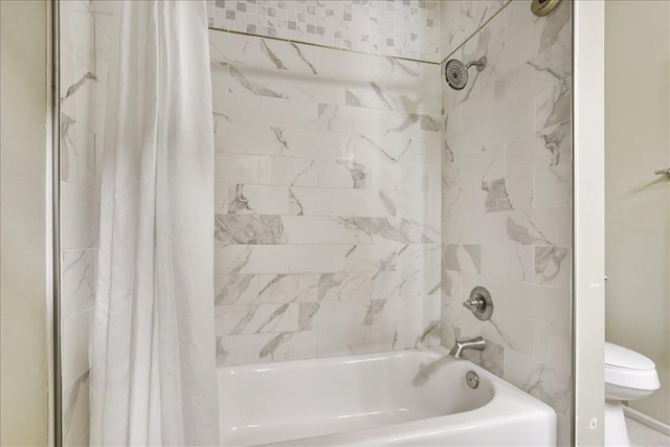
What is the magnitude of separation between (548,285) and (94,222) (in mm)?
1296

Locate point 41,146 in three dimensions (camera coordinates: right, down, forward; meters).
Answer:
(-0.53, -0.14, 0.65)

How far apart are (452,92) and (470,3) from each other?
37 cm

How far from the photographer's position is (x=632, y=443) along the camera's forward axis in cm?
88

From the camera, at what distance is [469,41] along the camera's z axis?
1588 millimetres

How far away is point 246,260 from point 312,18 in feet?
3.65

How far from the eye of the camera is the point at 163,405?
27.7 inches

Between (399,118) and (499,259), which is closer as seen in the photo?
(499,259)

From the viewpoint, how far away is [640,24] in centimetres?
86

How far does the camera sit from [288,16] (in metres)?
1.59

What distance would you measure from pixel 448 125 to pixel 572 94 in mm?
696

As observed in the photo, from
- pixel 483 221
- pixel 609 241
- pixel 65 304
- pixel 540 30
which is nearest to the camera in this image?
pixel 65 304

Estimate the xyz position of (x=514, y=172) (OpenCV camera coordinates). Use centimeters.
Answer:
(65, -19, 131)

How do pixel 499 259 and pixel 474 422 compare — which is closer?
pixel 474 422

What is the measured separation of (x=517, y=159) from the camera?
4.24 ft

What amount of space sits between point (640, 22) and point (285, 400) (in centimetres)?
168

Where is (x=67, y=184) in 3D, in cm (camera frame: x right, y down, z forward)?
(-55, -8, 74)

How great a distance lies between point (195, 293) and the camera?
2.30 feet

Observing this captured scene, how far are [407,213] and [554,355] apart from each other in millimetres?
833

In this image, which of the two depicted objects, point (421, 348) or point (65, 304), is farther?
point (421, 348)

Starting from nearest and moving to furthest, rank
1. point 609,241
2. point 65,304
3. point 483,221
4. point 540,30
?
1. point 65,304
2. point 609,241
3. point 540,30
4. point 483,221

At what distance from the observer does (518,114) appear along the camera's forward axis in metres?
1.30

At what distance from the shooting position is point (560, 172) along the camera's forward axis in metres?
1.10
